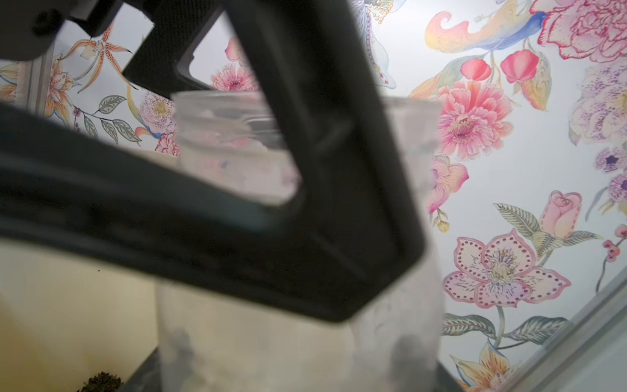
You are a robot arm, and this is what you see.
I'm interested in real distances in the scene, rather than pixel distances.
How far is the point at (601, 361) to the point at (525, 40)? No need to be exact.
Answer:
Roughly 464 mm in a straight line.
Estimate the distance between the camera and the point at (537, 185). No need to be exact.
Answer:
487 mm or so.
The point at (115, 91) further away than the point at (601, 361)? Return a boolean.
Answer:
true
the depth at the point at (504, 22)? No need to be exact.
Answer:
Estimated at 448 mm.
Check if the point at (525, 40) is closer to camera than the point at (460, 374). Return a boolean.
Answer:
true
